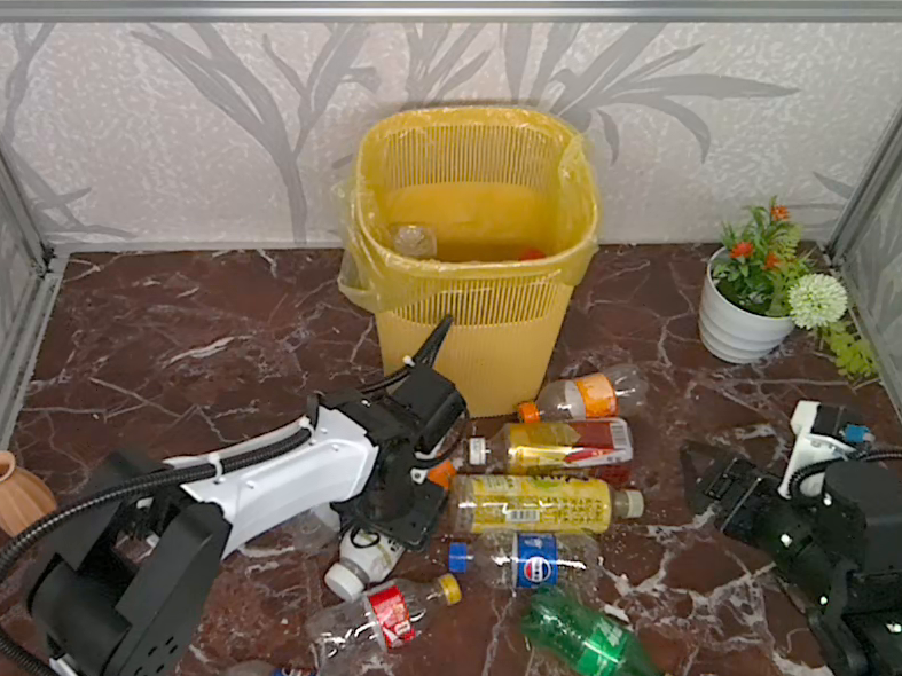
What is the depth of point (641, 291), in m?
1.19
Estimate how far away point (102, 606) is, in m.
0.50
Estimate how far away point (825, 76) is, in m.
1.06
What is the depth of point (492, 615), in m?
0.89
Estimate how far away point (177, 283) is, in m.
1.20
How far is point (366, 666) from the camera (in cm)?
85.8
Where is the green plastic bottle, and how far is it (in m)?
(602, 646), 0.812 m
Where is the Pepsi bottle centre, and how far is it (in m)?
(516, 559), 0.871 m
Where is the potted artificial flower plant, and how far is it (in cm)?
(766, 281), 100.0 cm
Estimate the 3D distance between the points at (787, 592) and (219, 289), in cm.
80.4
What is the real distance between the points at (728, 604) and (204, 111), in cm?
85.7
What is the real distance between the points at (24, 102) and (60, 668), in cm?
78.5
